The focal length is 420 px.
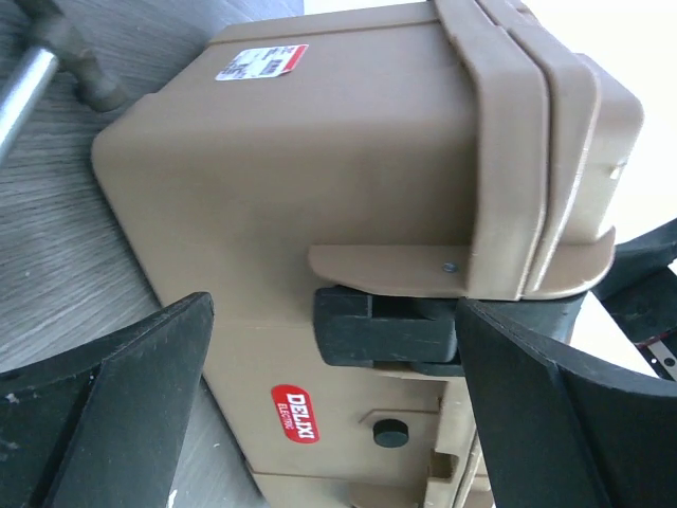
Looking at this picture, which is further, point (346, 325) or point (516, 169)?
point (346, 325)

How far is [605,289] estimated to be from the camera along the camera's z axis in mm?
298

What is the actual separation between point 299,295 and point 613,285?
0.239 meters

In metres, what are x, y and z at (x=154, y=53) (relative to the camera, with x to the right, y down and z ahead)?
(-0.097, -0.107, 0.217)

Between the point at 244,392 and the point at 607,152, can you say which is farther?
the point at 244,392

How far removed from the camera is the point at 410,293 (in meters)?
0.152

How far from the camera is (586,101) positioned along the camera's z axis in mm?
121

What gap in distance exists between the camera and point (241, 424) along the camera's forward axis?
30.5 cm

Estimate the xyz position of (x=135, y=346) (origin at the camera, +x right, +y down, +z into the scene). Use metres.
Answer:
(-0.046, 0.020, 0.093)

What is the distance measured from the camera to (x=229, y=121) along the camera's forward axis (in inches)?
6.17

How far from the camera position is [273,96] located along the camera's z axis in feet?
0.559

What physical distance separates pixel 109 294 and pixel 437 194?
15.0 cm

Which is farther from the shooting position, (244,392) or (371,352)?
(244,392)

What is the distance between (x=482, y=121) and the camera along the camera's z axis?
0.124 metres

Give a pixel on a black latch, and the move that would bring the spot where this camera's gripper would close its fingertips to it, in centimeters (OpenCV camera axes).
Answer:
[386,328], offset (2.1, 1.2, 1.7)

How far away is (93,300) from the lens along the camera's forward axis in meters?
0.177

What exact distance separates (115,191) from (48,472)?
12.8 cm

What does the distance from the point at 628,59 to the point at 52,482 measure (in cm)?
85.0
